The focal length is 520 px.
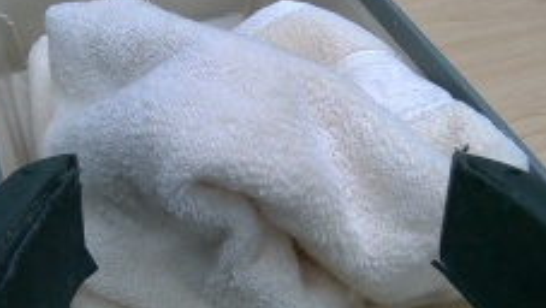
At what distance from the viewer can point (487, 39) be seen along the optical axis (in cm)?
40.5

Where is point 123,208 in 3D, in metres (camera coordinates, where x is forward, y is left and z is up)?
(0.162, 0.048, -0.017)

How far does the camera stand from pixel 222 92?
14.9 centimetres

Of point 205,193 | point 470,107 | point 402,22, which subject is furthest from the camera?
point 402,22

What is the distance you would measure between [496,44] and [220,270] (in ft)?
1.059

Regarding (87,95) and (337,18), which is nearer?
(87,95)

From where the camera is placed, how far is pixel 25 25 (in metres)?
0.289

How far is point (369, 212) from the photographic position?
167mm

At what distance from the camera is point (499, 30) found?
414 millimetres

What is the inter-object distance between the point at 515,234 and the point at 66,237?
72 mm

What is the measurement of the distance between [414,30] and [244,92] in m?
0.129

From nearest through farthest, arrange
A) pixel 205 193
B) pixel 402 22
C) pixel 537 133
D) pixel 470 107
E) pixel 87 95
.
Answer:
pixel 205 193, pixel 87 95, pixel 470 107, pixel 402 22, pixel 537 133

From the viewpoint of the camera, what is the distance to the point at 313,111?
165 millimetres

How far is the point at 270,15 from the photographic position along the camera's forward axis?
26.4cm

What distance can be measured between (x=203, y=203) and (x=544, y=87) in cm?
32.1

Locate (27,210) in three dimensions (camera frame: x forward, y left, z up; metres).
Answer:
(0.075, 0.037, -0.009)

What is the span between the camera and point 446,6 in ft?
1.386

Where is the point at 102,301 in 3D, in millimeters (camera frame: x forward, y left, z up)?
(182, 62, -53)

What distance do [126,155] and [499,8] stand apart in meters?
0.377

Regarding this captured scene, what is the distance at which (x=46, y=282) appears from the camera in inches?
3.05

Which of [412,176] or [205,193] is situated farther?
[412,176]
